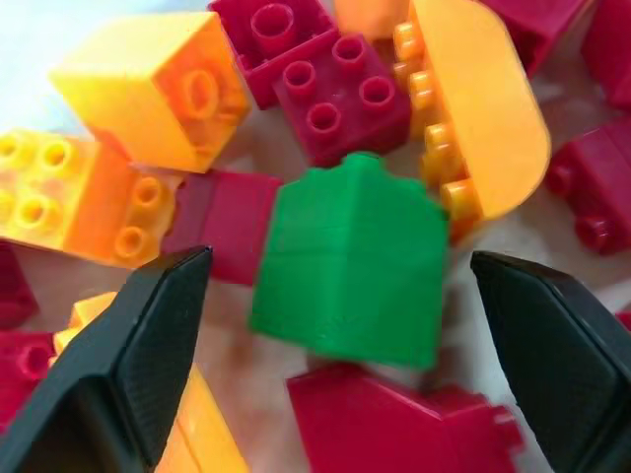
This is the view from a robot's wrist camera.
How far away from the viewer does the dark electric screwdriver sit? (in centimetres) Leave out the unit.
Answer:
Can't see any dark electric screwdriver
